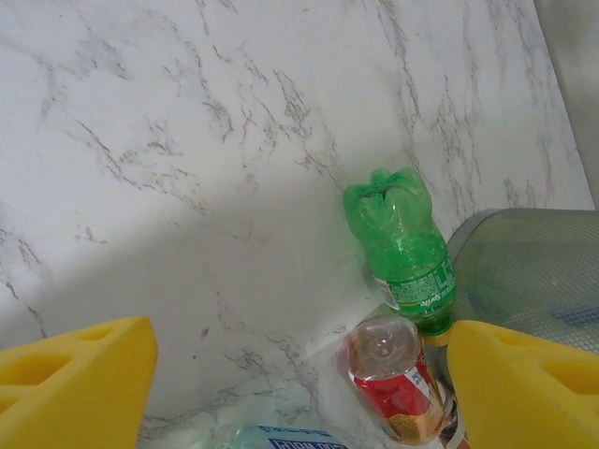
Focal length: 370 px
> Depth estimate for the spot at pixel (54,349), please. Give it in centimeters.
I'd say 7.3 centimeters.
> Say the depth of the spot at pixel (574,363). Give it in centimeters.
Its depth is about 6.9 centimeters.
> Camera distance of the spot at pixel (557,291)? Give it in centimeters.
The spot at pixel (557,291) sits about 27.5 centimeters away.
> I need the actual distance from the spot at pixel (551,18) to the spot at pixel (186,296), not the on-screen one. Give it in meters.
Approximately 0.534 meters.
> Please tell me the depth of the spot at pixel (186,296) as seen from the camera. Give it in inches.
8.9 inches or so.
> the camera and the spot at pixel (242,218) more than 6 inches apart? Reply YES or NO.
YES.
